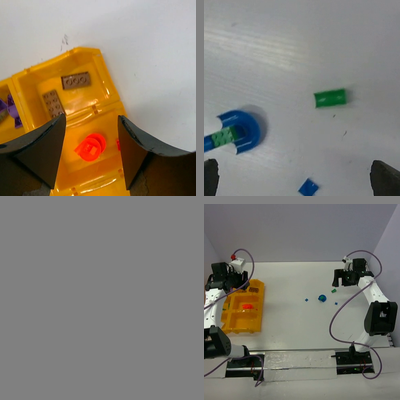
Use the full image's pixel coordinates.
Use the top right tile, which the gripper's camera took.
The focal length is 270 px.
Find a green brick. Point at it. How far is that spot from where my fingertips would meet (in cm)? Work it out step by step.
Where the fingertips would meet: pixel (292, 166), depth ~ 14.9 cm
Green brick: pixel (330, 98), depth ~ 26.7 cm
Ahead = object depth - fingertip depth = 26.7 - 14.9 = 11.8 cm
Right of the fingertips ~ 3.3 cm
Down from the fingertips ~ -5.2 cm
Distance = sqrt(ahead**2 + right**2 + down**2) = sqrt(11.8**2 + 3.3**2 + (-5.2)**2) = 13.3 cm
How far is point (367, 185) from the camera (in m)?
0.28
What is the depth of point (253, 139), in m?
0.29
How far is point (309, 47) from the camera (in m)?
0.27
